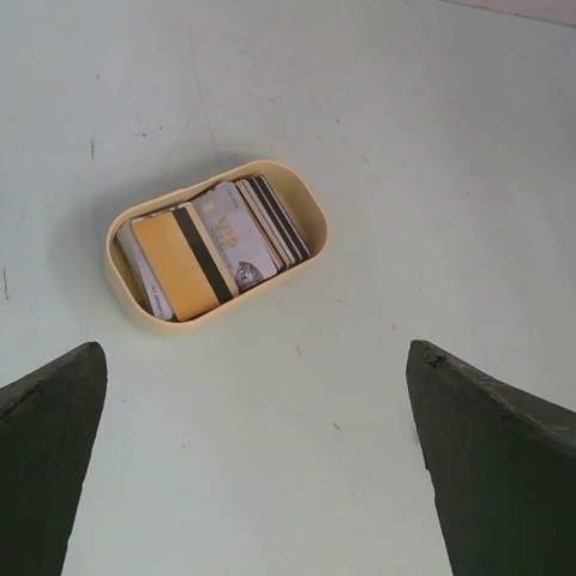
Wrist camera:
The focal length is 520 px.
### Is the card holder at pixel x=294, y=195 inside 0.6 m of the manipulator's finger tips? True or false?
True

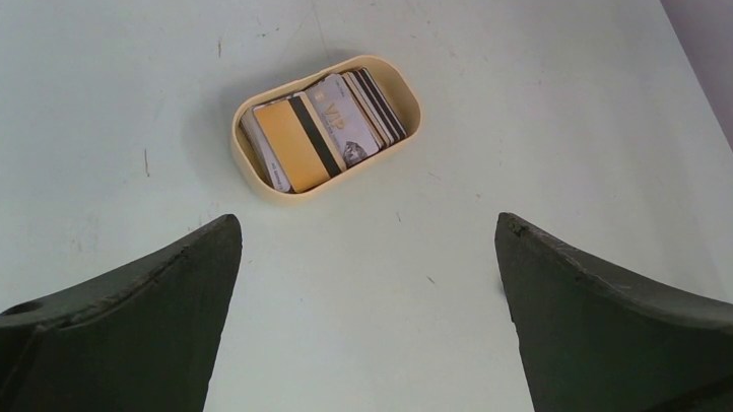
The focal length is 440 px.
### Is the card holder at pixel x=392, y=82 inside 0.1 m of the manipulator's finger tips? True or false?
False

